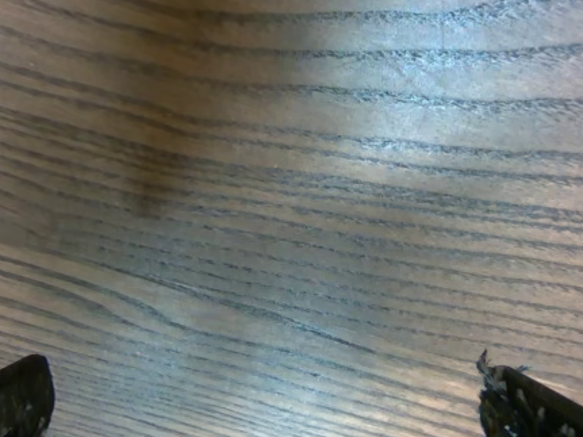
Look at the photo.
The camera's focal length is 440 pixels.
The camera sees the spot at (x=398, y=222) at a depth of 5 inches.
From the viewpoint of this photo, the spot at (x=85, y=53) is 4 inches away.
In this image, the depth of the spot at (x=169, y=398) is roughly 6 inches.
The real-world distance between the spot at (x=398, y=222) and the spot at (x=210, y=361) is approximately 3 inches.
The estimated depth of the spot at (x=210, y=361) from the camera is 6 inches.
